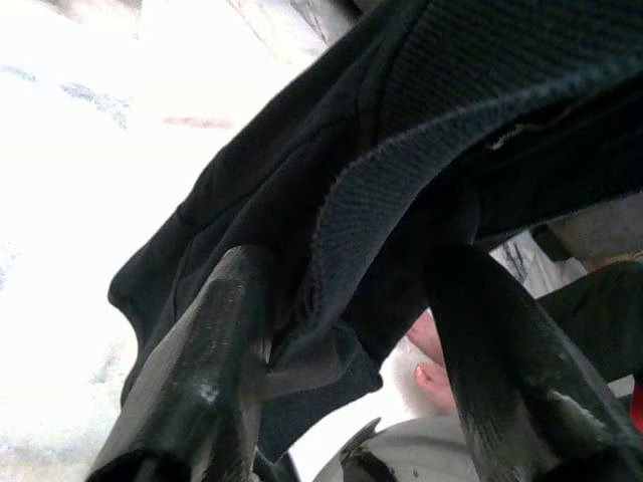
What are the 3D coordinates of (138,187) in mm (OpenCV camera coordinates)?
(-367, -105, 777)

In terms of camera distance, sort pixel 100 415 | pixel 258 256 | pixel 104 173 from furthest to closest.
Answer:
pixel 104 173
pixel 100 415
pixel 258 256

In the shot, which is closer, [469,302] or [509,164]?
[469,302]

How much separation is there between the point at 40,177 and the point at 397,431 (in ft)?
2.294

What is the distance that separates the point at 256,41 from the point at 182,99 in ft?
1.167

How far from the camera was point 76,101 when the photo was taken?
2.564ft

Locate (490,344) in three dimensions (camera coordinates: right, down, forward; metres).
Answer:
(0.027, 0.017, 0.067)

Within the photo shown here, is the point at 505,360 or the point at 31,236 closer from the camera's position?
the point at 505,360

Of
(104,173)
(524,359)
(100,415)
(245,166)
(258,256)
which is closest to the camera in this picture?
(524,359)

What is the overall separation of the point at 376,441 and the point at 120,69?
88.3 centimetres

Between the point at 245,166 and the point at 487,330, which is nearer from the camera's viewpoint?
the point at 487,330

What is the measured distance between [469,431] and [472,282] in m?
0.027

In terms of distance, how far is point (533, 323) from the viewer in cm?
6.5

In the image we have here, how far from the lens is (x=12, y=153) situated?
0.681 metres

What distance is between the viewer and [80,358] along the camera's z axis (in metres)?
0.613

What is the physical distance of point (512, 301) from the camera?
0.232ft

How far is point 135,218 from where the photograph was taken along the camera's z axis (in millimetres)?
748

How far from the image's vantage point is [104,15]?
35.62 inches

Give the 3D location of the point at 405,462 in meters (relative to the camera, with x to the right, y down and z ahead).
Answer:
(0.070, 0.200, 0.364)

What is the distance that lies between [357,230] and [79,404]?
680 millimetres

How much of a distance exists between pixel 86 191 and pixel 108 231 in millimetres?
86

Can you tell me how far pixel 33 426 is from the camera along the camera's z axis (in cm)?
55.3

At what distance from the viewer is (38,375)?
0.578m
